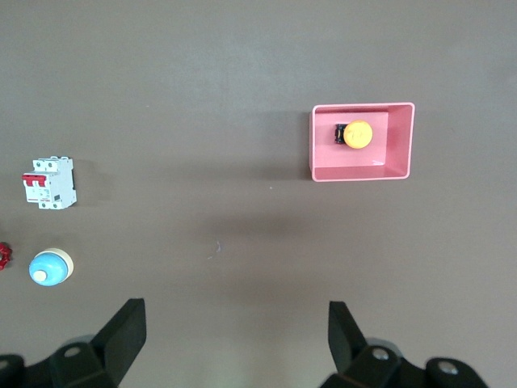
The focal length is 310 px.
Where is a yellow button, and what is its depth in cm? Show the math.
Location: (358, 135)
Edge pixels: (343, 134), (371, 134)
Size in the image = 371 − 343 = 28 px
Real size ≈ 3.8 cm
Distance from the camera = focal length × real size / size in the image = 310 × 3.8 / 28 = 42.1 cm
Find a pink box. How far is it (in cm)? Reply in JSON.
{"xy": [384, 159], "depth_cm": 51.9}
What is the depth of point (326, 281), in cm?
57.8
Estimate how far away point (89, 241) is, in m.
0.55
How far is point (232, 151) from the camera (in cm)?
51.5
